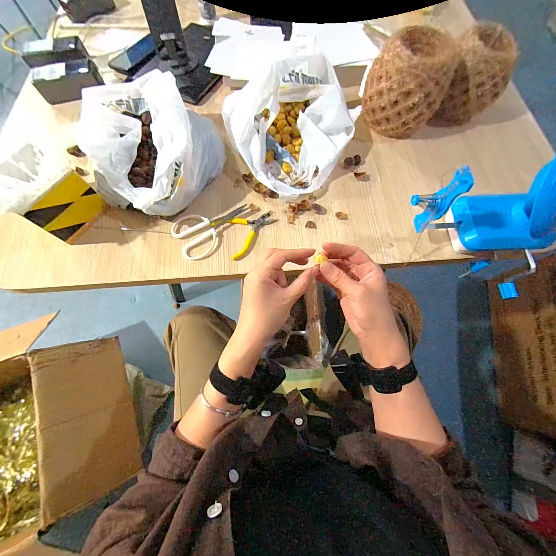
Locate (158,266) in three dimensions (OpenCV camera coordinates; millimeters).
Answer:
(-212, -20, 446)

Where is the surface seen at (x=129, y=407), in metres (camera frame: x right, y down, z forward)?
(-0.474, 0.411, 0.800)

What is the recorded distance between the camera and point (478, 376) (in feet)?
1.72

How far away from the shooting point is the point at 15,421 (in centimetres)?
82.4

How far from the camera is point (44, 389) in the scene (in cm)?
67.5

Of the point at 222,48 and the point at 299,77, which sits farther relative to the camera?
the point at 222,48

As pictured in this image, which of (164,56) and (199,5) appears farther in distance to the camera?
(199,5)

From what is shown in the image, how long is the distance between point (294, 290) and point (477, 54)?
0.57m

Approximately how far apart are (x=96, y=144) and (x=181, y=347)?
444mm

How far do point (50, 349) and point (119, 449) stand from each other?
1.190ft

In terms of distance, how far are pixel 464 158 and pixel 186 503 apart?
27.86 inches

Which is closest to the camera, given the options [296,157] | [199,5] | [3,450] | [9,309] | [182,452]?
[182,452]

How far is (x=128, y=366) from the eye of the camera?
41.50 inches

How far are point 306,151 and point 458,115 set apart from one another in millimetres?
337

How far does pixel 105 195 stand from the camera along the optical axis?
47.0 cm

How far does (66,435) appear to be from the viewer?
26.38 inches

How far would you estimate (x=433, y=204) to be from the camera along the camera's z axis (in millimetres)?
355

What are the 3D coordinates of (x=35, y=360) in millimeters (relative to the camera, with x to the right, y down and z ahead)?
(-681, 233, 706)

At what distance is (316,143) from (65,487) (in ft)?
3.34

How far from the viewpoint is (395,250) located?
1.492ft

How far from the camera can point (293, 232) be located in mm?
469

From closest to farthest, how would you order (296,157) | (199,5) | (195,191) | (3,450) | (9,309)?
(195,191) < (296,157) < (199,5) < (3,450) < (9,309)

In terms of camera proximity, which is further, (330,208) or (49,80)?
(49,80)
